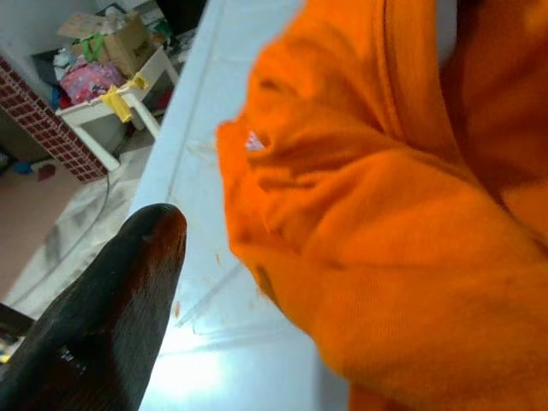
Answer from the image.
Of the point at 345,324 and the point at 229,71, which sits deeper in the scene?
The point at 229,71.
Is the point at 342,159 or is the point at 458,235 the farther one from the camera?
The point at 342,159.
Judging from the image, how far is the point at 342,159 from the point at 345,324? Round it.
5 cm.
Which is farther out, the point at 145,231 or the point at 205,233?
The point at 205,233.
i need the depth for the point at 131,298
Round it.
7 cm.
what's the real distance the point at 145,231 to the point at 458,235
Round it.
7 cm.
